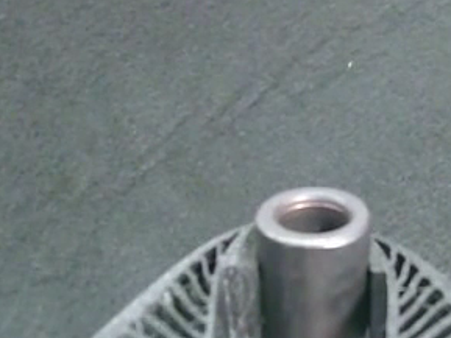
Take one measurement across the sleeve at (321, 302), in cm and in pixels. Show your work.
True size: about 1.8 cm
Edges: (261, 302), (367, 302)
Size in pixels = 367 - 261 = 106 px
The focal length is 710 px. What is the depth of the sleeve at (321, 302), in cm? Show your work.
Distance = focal length * true size / size in pixels = 710 * 1.8 / 106 = 12.1 cm
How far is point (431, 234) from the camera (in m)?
0.210
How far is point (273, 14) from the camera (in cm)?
26.0
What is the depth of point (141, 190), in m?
0.219
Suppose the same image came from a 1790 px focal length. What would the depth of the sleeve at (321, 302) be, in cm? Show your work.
Distance = focal length * true size / size in pixels = 1790 * 1.8 / 106 = 30.4 cm
